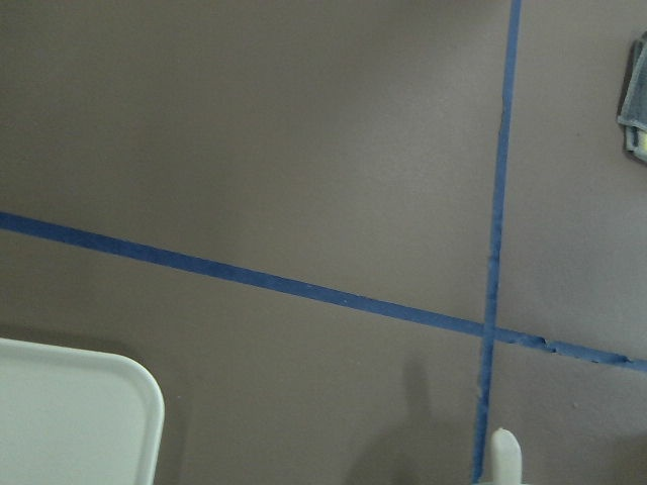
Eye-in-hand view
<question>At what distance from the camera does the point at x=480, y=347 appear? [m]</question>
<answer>I'd estimate 0.347 meters.</answer>
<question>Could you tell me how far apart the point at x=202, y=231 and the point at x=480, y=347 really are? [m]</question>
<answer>About 0.216 meters.</answer>
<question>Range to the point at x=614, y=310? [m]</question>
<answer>About 0.386 meters.</answer>
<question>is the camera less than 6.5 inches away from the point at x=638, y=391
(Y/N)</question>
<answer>N.</answer>
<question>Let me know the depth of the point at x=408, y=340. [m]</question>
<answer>It's 0.333 meters away.</answer>
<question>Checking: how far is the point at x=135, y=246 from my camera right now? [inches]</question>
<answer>That's 11.6 inches.</answer>
